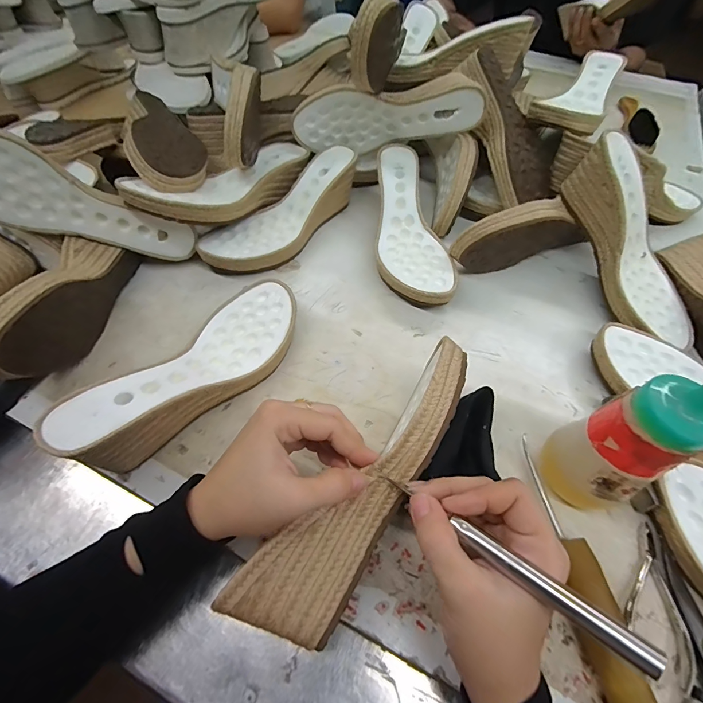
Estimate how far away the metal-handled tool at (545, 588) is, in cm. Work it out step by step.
Edges: (448, 518), (664, 672)
Actual size parallel to the image plane: about 14.6 cm
Size in the image = sqrt((664 - 448)^2 + (672 - 518)^2) = 265 px
Focal length: about 370 px
Distance from the camera = focal length * actual size / size in the image = 370 * 14.6 / 265 = 20.4 cm
